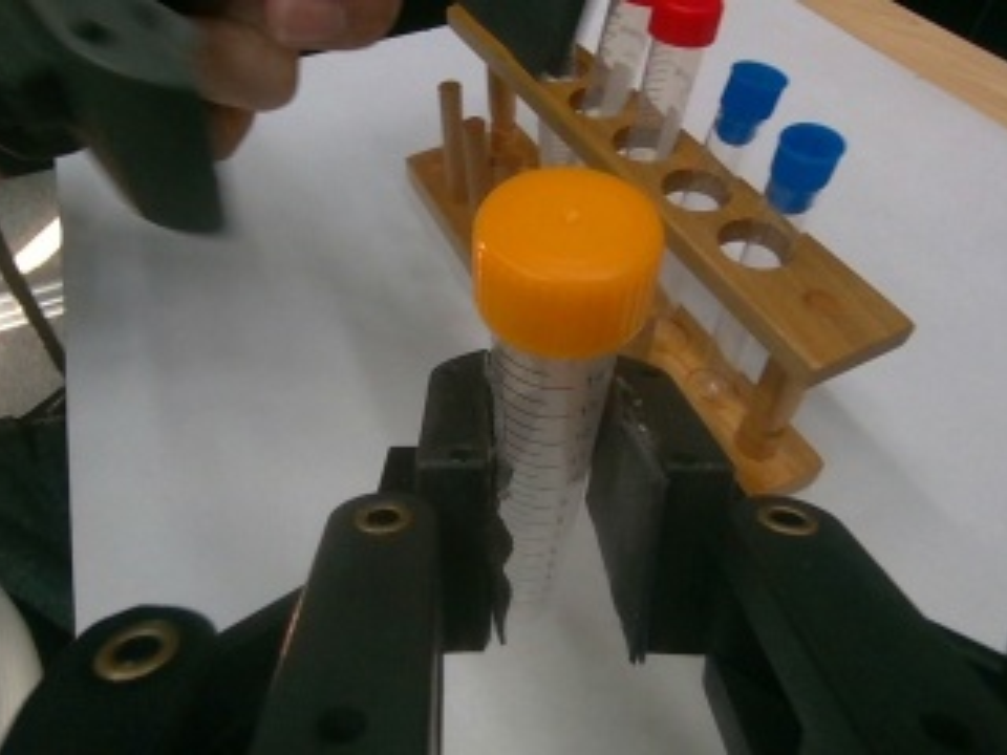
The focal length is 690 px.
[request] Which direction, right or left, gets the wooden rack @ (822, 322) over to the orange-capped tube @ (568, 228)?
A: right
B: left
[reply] B
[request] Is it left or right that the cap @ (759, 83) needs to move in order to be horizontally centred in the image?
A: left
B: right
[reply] A
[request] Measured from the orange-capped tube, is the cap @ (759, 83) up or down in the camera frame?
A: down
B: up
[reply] B
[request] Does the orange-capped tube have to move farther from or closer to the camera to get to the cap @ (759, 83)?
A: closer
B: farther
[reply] B
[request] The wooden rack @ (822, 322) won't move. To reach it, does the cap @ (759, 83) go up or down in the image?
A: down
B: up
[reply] A
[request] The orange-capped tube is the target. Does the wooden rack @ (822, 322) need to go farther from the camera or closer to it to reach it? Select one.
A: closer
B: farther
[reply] A
